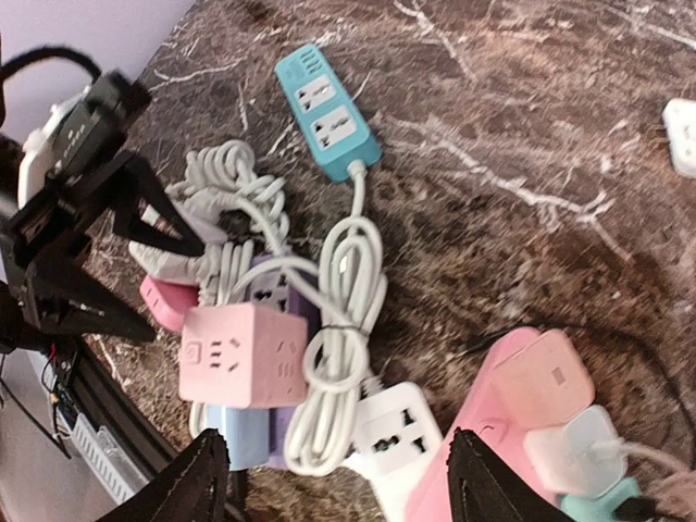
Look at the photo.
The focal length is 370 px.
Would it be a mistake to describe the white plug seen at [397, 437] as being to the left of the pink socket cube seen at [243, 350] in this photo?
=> yes
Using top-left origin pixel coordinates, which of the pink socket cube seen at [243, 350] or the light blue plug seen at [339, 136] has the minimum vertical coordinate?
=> the light blue plug
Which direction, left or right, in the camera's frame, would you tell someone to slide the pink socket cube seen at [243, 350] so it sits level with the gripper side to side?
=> right
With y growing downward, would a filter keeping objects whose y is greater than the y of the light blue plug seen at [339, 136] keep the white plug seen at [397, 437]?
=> yes
